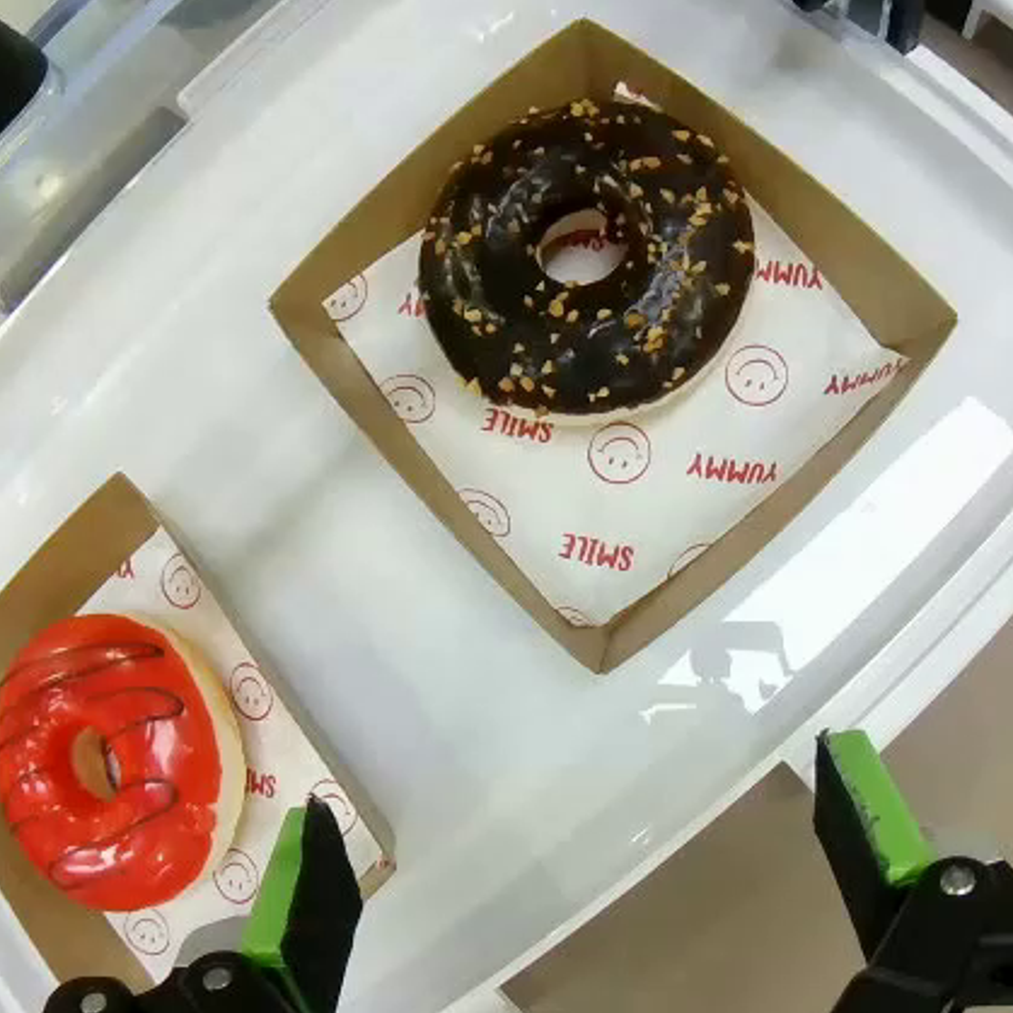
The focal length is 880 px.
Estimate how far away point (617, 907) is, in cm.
23.2
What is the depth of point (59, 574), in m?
0.26
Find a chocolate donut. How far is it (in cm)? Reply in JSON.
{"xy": [533, 342], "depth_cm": 21.9}
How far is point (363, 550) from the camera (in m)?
0.26
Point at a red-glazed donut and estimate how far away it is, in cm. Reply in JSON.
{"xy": [110, 687], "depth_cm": 23.6}
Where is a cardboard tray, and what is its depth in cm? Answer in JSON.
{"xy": [581, 59], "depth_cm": 23.6}
